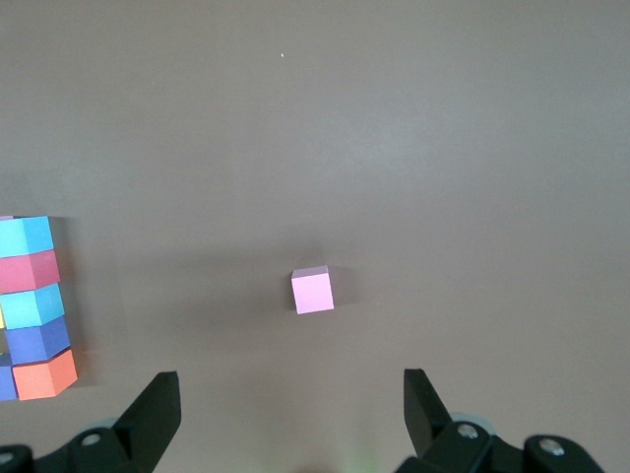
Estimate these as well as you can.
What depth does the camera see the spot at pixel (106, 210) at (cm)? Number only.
66.2
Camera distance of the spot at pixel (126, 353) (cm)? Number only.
69.6
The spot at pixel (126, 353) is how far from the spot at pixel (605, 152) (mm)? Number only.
909
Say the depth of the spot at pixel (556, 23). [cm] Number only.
60.6
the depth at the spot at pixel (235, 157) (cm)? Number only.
64.5
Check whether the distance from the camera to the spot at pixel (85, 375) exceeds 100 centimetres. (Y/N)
N
